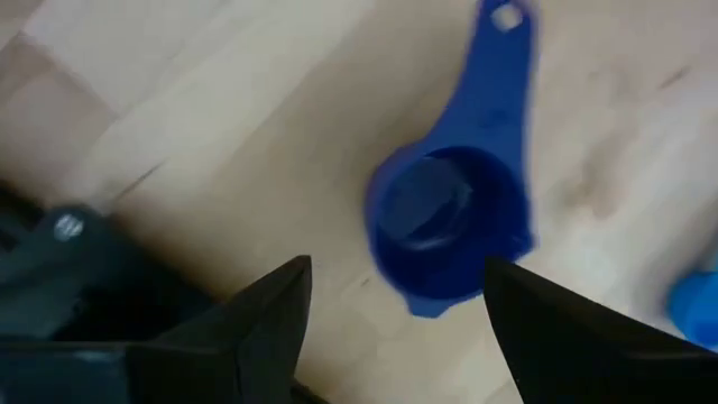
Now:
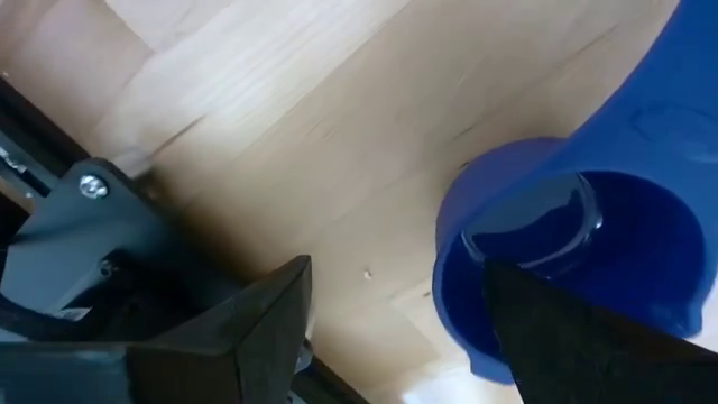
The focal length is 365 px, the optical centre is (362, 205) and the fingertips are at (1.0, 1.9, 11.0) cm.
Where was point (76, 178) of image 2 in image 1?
[50, 225]
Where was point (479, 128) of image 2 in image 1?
[379, 142]
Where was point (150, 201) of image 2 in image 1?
[124, 235]
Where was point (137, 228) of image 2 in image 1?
[110, 261]
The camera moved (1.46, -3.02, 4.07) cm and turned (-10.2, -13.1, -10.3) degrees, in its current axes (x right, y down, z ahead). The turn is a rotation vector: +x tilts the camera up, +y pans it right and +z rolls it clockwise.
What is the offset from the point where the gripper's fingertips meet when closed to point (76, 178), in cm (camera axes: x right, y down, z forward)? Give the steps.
Match in image 1: (50, 225)
Lens distortion: small
With the camera's turn undone = (50, 225) rotated by (10.2, 13.1, 10.3) degrees = (175, 119)
Disparity in x = 175 − 76 = 99 px
Pixels from centre = 175 − 362 = -187 px
Depth = (focal length × move right − pixels from centre × move ahead) / disparity = (365 × 1.46 − (-187) × 4.07) / 99 = (532.9 − (-761.09)) / 99 = 1293.99 / 99 = 13.1 cm
Right of the camera = (x − centre x) × depth / focal length = (76 − 362) × 13.1 / 365 = -10.3 cm
Down from the camera = (y − centre y) × depth / focal length = (178 − 205) × 13.1 / 365 = -1.0 cm
From the fingertips = (right, down, depth) − fingertips = (-10.3, -1.0, 13.1) − (1.0, 1.9, 11.0) = (-11.3, -2.9, 2.1) cm
Between the fingers? no
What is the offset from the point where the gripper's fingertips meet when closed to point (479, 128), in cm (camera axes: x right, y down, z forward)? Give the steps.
Match in image 1: (379, 142)
Lens distortion: small
With the camera's turn undone = (379, 142) rotated by (10.2, 13.1, 10.3) degrees = (486, 80)
Disparity in y = 80 − 128 = -48 px
Pixels from centre = 80 − 205 = -125 px
Depth = (focal length × move down − pixels from centre × move ahead) / disparity = (365 × (-3.02) − (-125) × 4.07) / (-48) = (-1102.3 − (-508.75)) / (-48) = -593.55 / (-48) = 12.4 cm
Right of the camera = (x − centre x) × depth / focal length = (479 − 362) × 12.4 / 365 = 4.0 cm
Down from the camera = (y − centre y) × depth / focal length = (128 − 205) × 12.4 / 365 = -2.6 cm
From the fingertips = (right, down, depth) − fingertips = (4.0, -2.6, 12.4) − (1.0, 1.9, 11.0) = (3.0, -4.5, 1.4) cm
Between the fingers? no
